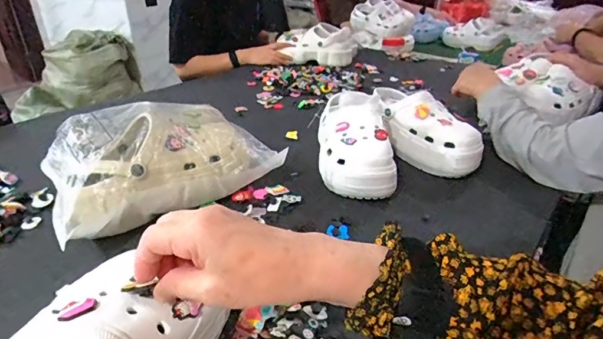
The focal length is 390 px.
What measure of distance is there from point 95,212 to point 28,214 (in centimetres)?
15.3

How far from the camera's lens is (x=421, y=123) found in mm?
693

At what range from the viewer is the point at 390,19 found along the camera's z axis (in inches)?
78.69

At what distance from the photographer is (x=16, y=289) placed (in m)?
0.455

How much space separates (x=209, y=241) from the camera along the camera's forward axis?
257 millimetres

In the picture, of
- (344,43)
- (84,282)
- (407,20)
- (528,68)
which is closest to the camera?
(84,282)

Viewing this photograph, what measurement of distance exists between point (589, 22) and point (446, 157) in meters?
2.245

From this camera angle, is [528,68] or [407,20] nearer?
[528,68]

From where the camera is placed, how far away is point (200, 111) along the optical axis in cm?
69.7

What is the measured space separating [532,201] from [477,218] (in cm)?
10.1

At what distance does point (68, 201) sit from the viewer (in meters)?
0.482

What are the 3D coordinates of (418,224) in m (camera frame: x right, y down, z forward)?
(0.235, 0.111, 0.794)

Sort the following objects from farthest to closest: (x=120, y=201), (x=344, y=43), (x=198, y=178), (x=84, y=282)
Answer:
(x=344, y=43) > (x=198, y=178) > (x=120, y=201) > (x=84, y=282)

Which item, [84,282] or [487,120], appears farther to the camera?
[487,120]

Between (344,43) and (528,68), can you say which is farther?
(344,43)

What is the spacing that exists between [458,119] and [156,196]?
507mm

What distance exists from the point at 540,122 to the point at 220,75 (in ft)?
3.649

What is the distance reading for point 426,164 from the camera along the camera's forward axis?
68.8 cm

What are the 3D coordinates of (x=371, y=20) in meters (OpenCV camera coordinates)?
(0.359, -0.762, 2.024)

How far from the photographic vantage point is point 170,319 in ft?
0.952

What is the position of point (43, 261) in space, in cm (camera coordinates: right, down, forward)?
(-32.5, 11.6, 49.6)

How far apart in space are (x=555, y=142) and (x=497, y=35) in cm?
191.4

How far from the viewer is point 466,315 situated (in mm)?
264
